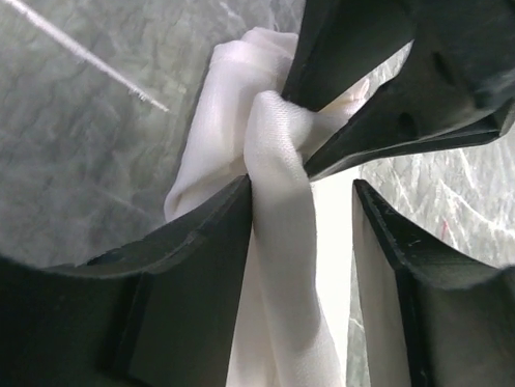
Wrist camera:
Input: Quick one: fingertip distance to the cloth at (292, 319)? Tell me briefly.
Output: The cloth at (292, 319) is 4.7cm away.
